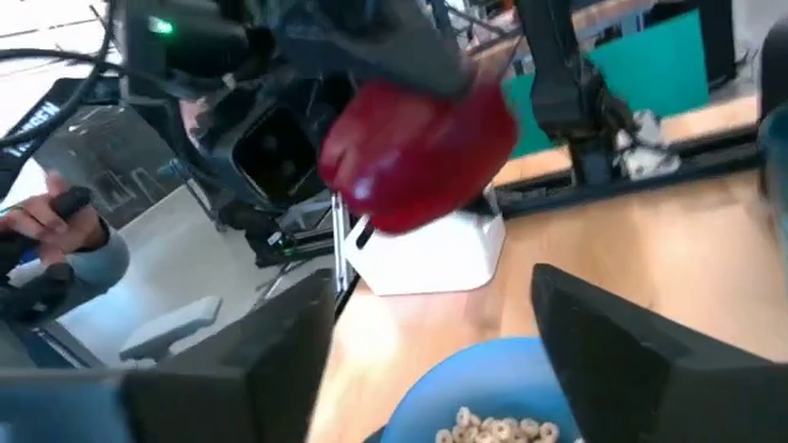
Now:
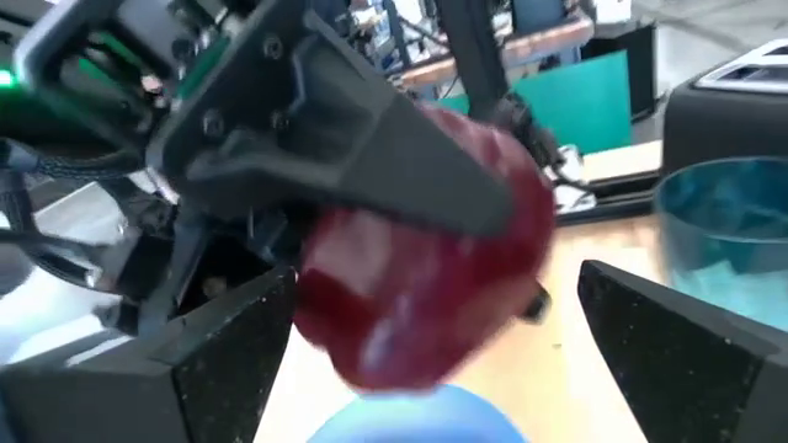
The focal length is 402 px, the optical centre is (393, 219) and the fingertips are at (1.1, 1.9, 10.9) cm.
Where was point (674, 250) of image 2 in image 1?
[778, 195]
